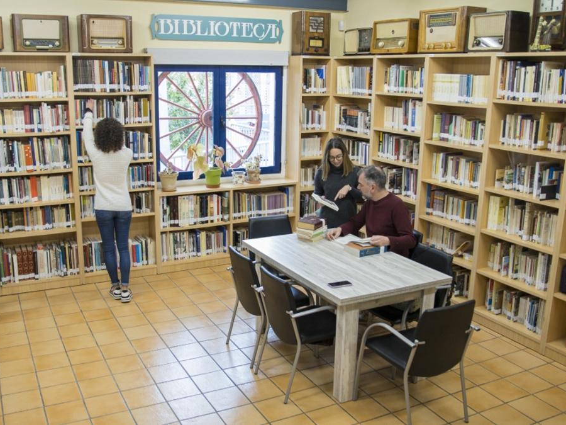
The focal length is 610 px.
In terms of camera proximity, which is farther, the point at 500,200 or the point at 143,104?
the point at 143,104

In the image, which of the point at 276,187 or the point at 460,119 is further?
the point at 276,187

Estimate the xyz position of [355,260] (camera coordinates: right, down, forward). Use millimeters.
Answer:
(527, 356, 4537)

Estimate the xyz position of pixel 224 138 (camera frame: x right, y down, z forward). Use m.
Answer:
(-0.69, -0.87, 7.17)

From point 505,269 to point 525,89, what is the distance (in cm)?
151

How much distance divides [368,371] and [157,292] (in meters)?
2.45

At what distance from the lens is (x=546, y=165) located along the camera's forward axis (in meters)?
4.88

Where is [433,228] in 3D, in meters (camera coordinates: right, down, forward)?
(1.48, 0.15, 6.10)

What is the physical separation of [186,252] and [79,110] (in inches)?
75.1

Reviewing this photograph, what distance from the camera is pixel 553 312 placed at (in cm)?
487

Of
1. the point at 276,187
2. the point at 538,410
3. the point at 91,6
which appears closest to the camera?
the point at 538,410

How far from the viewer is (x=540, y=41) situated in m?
4.80

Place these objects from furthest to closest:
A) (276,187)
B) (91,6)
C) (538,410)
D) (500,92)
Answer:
(276,187), (91,6), (500,92), (538,410)

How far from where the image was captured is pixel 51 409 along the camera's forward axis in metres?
4.00

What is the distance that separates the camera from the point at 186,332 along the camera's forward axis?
519 centimetres

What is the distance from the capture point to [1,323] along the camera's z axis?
5.29m

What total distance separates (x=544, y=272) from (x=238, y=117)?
150 inches

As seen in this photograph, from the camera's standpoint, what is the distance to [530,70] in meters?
4.87

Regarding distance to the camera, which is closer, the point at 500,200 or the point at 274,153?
the point at 500,200

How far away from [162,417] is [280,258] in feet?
4.54

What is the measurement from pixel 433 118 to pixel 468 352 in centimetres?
222

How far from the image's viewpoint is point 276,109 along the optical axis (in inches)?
292

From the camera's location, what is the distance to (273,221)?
5.53 metres
